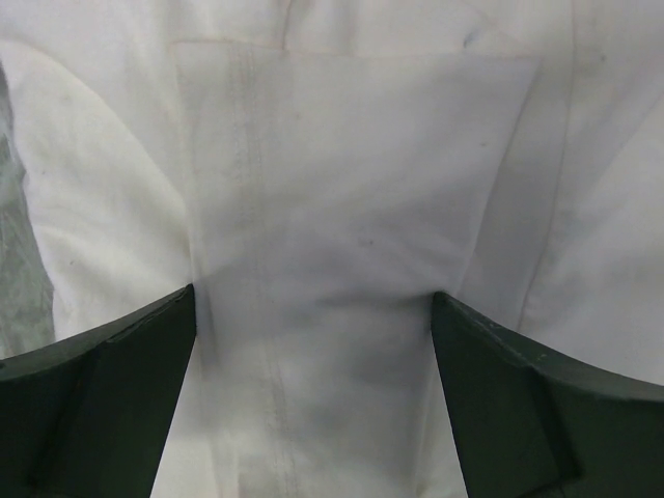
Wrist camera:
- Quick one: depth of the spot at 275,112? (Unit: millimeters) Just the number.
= 136
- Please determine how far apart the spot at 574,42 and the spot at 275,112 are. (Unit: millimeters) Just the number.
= 104
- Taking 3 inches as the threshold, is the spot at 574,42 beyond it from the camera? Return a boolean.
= true
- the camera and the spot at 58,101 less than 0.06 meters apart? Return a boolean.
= false
